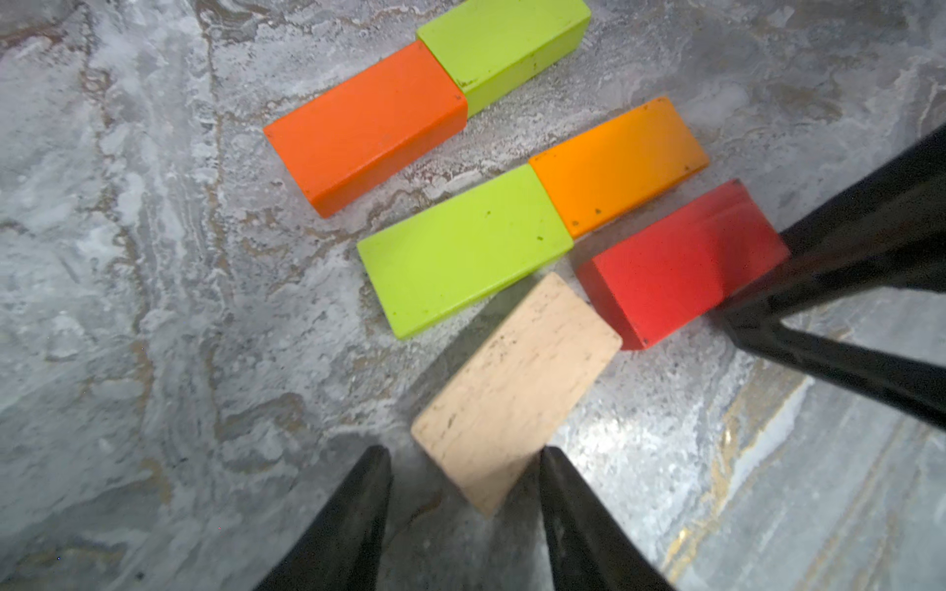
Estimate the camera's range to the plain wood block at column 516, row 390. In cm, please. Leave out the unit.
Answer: 8.4
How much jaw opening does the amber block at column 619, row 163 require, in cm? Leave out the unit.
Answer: 2.6
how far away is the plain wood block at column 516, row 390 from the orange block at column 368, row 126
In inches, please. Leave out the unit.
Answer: 3.2
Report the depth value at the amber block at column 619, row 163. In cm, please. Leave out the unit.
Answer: 10.0
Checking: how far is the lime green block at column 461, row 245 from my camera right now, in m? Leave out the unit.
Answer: 0.091
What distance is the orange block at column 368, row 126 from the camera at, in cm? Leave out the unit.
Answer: 9.6
